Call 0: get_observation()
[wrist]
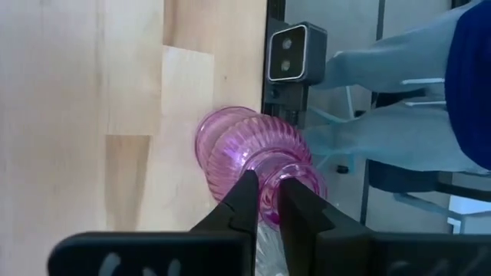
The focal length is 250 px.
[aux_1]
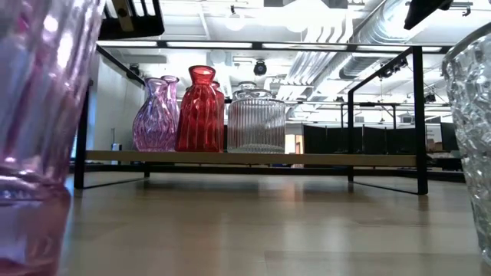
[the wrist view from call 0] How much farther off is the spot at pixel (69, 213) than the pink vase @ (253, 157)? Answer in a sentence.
Depth difference is 49 mm.
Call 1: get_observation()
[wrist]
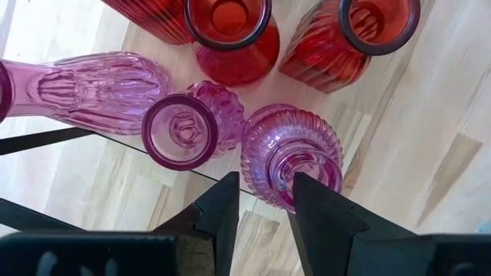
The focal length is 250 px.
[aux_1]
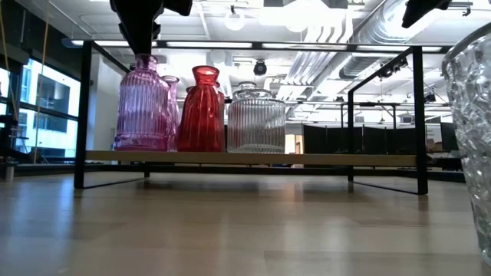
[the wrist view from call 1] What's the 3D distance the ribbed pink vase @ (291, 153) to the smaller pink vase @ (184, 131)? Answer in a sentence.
That's roughly 52 mm.
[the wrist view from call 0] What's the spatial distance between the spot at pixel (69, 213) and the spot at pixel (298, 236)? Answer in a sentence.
They're about 165 mm apart.
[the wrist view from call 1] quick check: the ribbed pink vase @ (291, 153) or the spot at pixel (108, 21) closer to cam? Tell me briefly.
Looks like the ribbed pink vase @ (291, 153).
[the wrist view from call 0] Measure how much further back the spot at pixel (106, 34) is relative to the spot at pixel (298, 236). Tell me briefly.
Around 88 mm deeper.
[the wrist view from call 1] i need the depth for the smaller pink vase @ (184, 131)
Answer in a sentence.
The depth is 120 mm.
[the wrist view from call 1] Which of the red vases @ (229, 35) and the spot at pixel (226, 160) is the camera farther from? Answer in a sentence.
That would be the spot at pixel (226, 160).
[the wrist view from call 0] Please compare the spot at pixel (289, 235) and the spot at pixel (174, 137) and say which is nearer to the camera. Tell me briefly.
The spot at pixel (289, 235).
